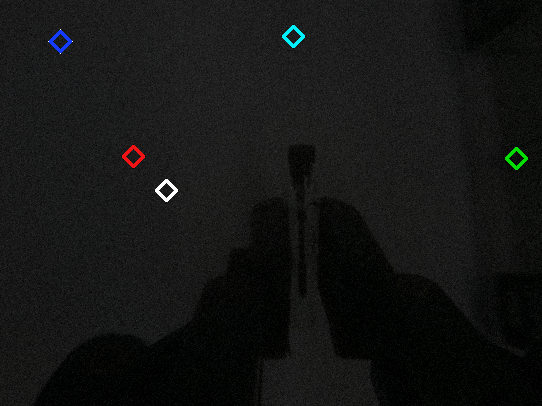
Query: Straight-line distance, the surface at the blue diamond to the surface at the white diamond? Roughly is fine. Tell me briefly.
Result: The distance is about 70mm.
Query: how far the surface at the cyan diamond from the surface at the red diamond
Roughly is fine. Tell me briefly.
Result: I get 79mm.
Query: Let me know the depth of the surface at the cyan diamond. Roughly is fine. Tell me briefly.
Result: 148mm from the camera.
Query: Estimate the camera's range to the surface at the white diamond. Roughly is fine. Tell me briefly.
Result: It's roughly 136mm from the lens.
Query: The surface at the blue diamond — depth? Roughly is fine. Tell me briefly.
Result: Maybe 138mm.
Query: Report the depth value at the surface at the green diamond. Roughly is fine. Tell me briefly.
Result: About 142mm.
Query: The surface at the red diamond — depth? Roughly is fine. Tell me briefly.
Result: Close to 136mm.
